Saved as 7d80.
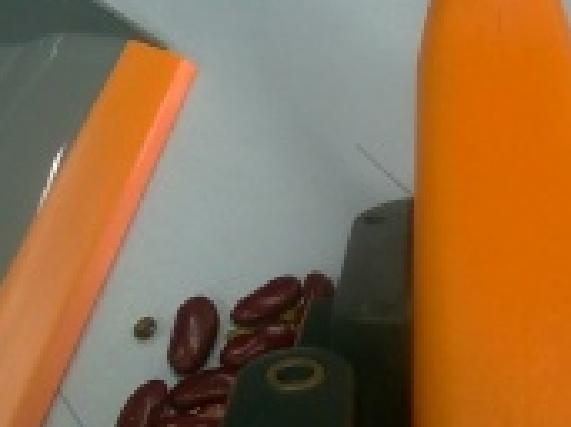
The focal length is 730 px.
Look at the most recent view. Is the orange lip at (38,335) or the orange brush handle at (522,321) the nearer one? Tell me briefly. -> The nearer one is the orange brush handle.
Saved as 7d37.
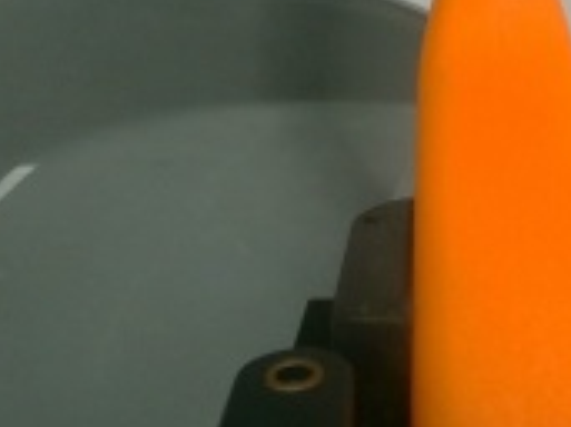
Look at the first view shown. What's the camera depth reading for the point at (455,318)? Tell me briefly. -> Depth: 7.5 centimetres.
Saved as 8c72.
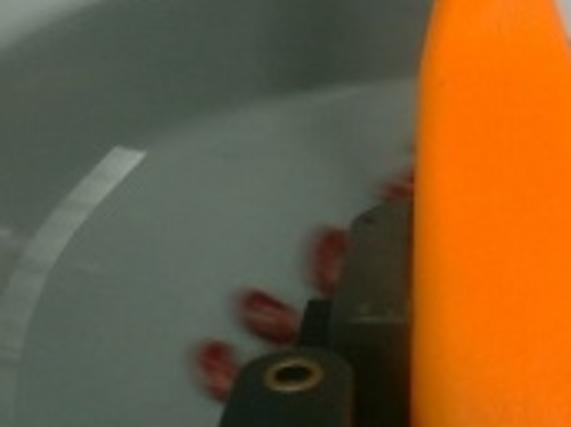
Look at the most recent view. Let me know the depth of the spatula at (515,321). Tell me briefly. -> Estimated at 7.3 centimetres.
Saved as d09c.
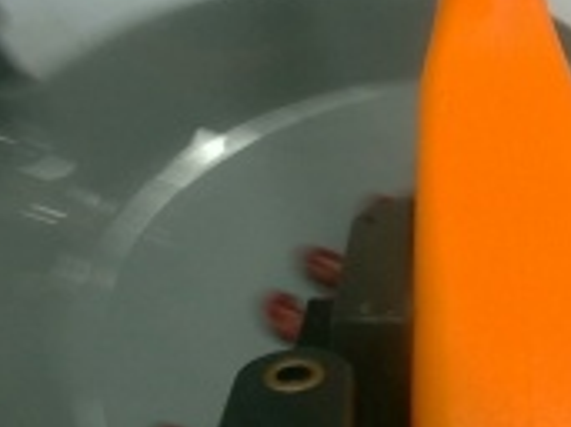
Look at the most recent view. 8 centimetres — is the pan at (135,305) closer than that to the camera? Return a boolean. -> False
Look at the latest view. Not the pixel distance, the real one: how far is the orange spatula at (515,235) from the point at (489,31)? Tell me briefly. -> About 3.5 centimetres, straight-line.
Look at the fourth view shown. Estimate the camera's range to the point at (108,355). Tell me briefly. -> It's 19.1 centimetres away.
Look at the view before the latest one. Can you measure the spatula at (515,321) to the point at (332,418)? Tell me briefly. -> It comes to 2.2 centimetres.
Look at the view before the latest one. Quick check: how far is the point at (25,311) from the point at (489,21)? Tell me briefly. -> Just about 13.8 centimetres.
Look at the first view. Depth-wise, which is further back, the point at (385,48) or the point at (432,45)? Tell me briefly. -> The farther one is the point at (385,48).
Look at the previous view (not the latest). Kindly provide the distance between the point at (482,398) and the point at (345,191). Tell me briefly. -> Looks like 11.7 centimetres.
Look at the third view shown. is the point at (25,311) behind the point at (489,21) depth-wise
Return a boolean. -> True
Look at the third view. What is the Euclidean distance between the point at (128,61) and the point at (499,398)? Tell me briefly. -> Estimated: 15.7 centimetres.
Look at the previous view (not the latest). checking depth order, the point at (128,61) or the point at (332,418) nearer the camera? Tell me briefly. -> That would be the point at (332,418).
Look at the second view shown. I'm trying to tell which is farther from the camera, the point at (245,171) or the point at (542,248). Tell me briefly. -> The point at (245,171) sits farther back.
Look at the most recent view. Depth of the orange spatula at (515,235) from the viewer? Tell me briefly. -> The camera is 7.9 centimetres from the orange spatula at (515,235).
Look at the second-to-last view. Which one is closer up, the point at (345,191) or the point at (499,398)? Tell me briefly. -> The closer one is the point at (499,398).
